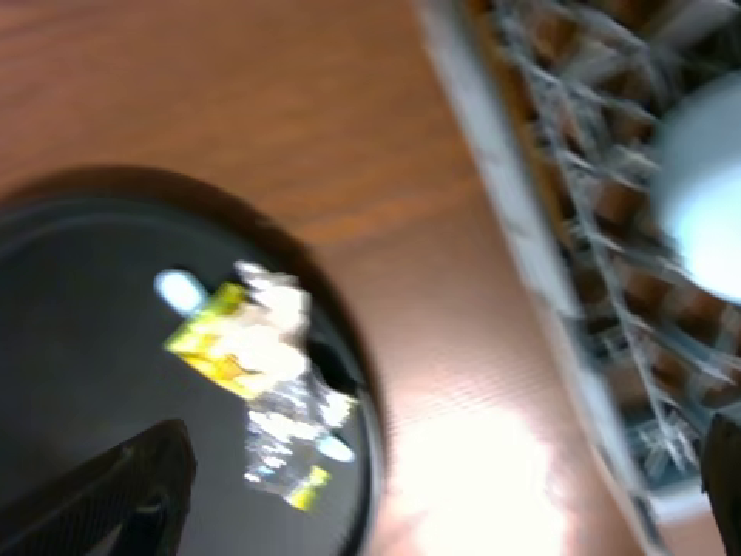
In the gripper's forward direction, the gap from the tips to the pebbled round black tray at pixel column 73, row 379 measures twenty-two centimetres.
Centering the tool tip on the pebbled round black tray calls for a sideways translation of twenty-seven centimetres to the left.
